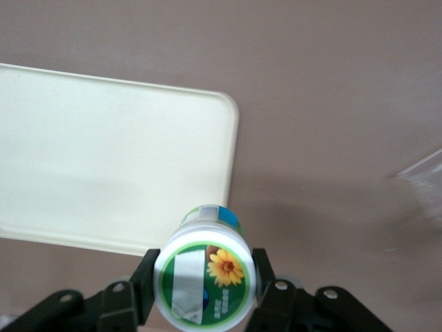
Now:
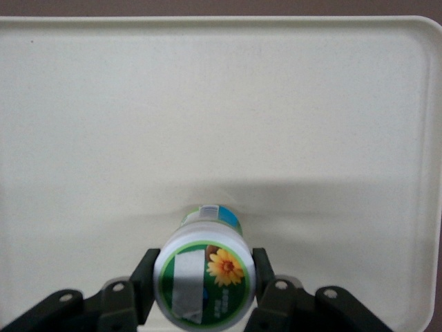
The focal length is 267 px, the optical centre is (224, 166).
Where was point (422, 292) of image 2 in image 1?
hidden
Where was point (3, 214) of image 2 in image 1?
out of view
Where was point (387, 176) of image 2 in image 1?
[202, 174]
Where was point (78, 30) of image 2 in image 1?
[42, 72]
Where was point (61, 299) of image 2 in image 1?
on the gripper
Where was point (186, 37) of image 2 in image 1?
[99, 84]
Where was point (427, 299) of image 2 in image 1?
hidden
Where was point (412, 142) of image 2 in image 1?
[216, 157]
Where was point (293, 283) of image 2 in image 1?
on the gripper
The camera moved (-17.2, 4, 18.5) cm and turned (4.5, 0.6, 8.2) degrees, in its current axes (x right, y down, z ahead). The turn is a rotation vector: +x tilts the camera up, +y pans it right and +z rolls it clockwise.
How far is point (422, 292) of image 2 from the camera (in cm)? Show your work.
Same point in image 1: hidden, so can't triangulate
Depth: about 23.0 cm
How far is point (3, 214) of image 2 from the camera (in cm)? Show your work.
Same point in image 1: out of view, so can't triangulate
Depth: about 22.2 cm
